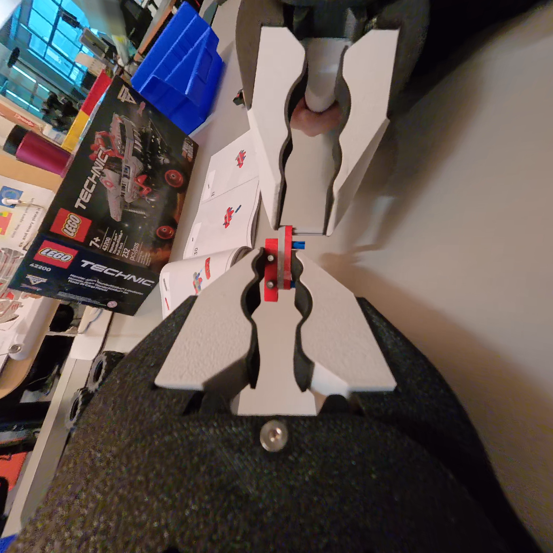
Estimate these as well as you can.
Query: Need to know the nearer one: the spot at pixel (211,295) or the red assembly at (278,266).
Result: the spot at pixel (211,295)
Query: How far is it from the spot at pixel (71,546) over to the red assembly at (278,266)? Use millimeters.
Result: 117 millimeters
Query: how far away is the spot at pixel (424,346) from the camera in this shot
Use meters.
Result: 0.126 meters
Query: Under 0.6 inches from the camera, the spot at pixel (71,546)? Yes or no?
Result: no
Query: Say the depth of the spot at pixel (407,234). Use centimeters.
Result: 15.2 centimeters
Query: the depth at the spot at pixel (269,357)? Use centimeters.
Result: 18.5 centimeters
